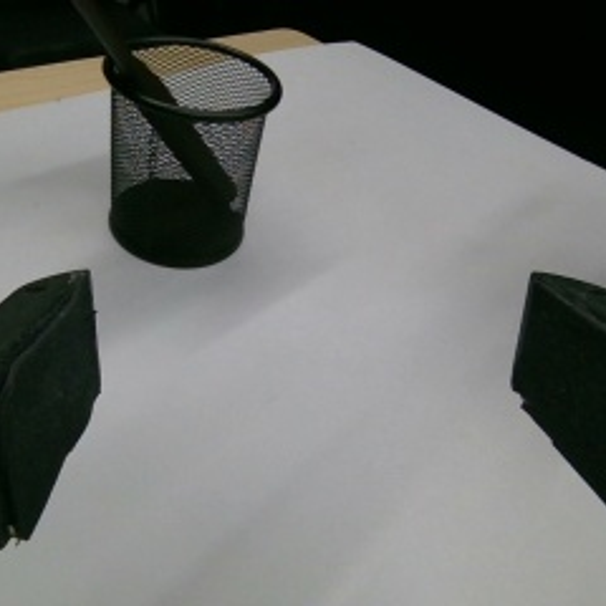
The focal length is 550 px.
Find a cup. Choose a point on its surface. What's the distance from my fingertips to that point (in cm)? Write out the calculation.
Where the fingertips would meet: at (321, 312), depth ~ 11.2 cm
Cup: at (185, 132), depth ~ 25.8 cm
Ahead = object depth - fingertip depth = 25.8 - 11.2 = 14.6 cm
Right of the fingertips ~ -5.1 cm
Down from the fingertips ~ -8.2 cm
Distance = sqrt(ahead**2 + right**2 + down**2) = sqrt(14.6**2 + (-5.1)**2 + (-8.2)**2) = 17.5 cm
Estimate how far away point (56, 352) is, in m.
0.085
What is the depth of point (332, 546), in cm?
22.2
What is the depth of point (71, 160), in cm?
37.3
